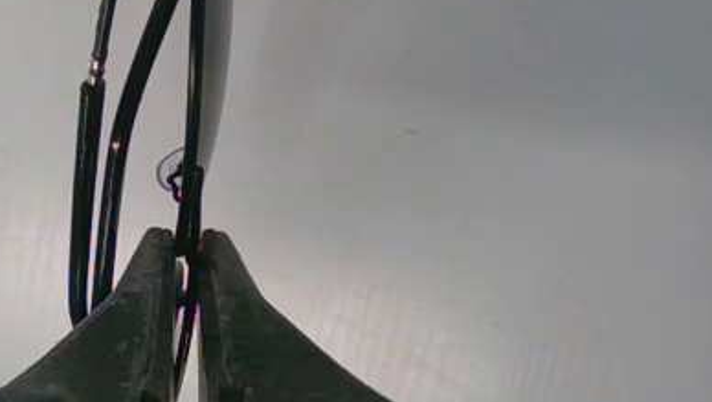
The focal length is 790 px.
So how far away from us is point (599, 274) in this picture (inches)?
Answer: 9.5 inches or so.
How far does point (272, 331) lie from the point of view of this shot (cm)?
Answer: 9.6 centimetres from the camera.
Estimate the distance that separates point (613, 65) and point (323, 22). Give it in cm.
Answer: 7.9 centimetres or so.
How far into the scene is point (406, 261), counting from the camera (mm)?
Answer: Its depth is about 245 millimetres.
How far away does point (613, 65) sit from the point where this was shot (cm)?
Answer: Estimated at 22.7 centimetres.
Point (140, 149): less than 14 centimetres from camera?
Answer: no
